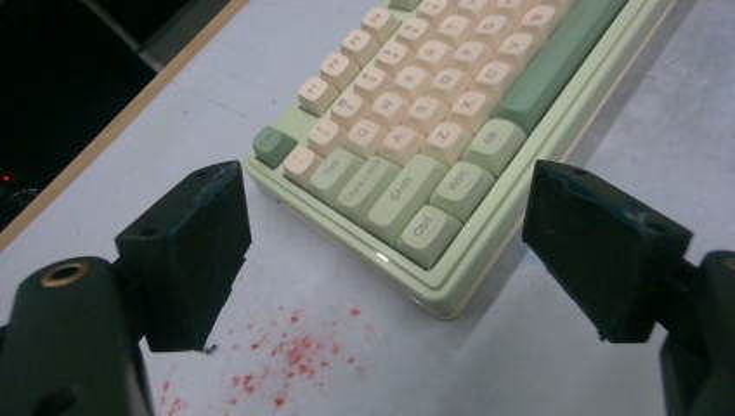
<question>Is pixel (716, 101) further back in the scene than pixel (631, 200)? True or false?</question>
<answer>True.</answer>
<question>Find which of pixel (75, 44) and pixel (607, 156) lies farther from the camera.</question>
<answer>Pixel (75, 44).</answer>
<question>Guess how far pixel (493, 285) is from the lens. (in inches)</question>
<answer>6.0 inches.</answer>
